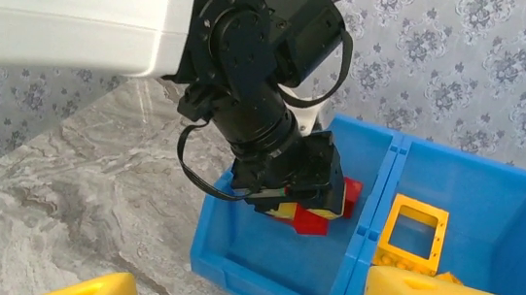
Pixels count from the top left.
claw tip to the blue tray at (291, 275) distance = 0.354 m.
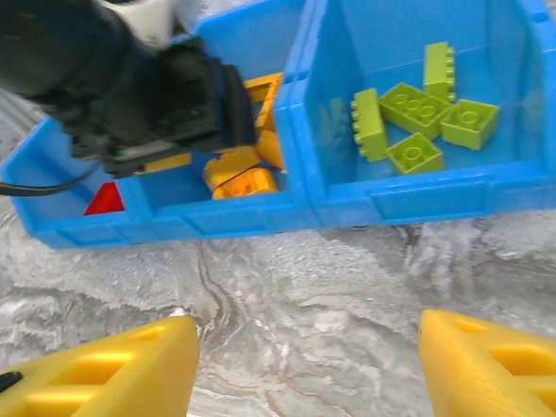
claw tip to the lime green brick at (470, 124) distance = 0.250 m.
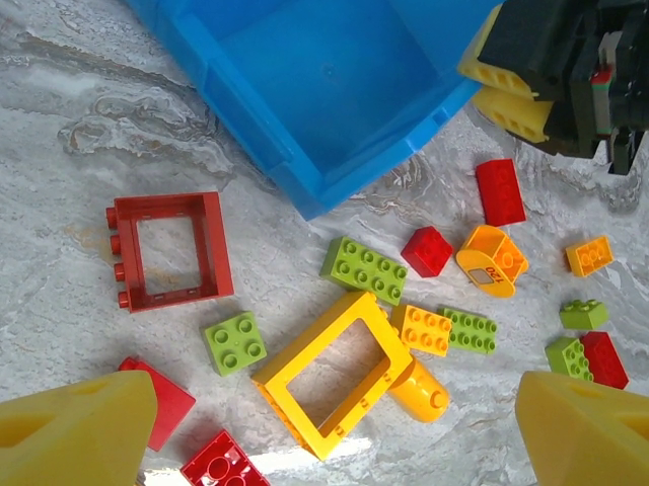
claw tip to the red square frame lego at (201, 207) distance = 0.187 m.
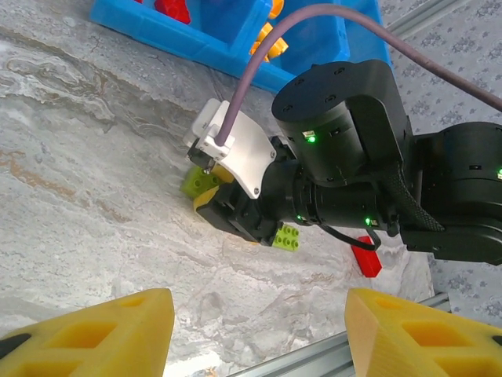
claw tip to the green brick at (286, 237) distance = 0.327 m.
